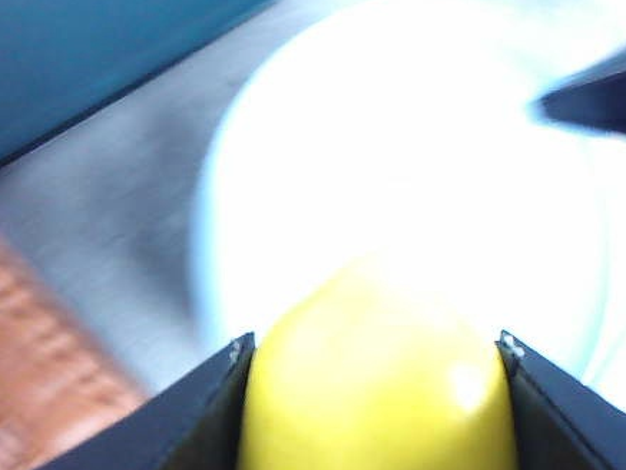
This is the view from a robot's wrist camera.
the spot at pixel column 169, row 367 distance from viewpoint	322mm
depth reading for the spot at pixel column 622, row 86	256mm
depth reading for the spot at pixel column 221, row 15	375mm
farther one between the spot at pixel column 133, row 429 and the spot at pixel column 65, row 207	the spot at pixel column 65, row 207
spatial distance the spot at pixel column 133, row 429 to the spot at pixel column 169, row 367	233mm
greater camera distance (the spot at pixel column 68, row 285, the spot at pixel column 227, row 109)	the spot at pixel column 227, row 109
